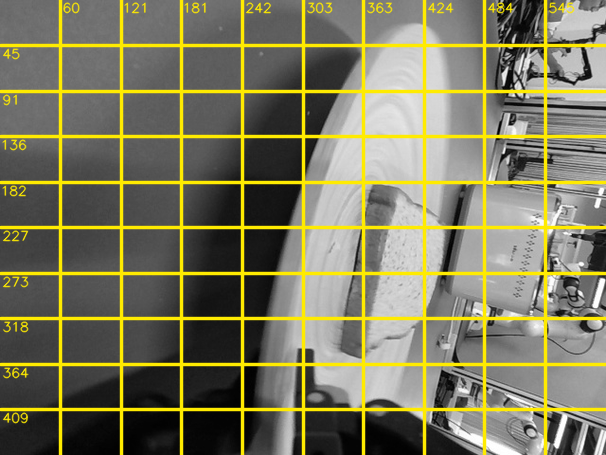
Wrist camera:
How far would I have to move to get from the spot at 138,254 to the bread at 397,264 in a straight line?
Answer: 0.161 meters
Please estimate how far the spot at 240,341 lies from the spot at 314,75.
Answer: 0.139 meters
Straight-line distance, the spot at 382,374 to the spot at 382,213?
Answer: 0.150 meters
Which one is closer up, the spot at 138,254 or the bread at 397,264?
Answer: the spot at 138,254
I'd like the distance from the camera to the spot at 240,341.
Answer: 0.177 meters
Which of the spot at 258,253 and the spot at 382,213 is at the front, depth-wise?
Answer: the spot at 258,253
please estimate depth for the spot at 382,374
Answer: 0.293 meters
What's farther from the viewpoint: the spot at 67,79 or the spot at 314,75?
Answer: the spot at 314,75
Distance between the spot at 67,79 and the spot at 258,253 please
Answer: 0.104 meters
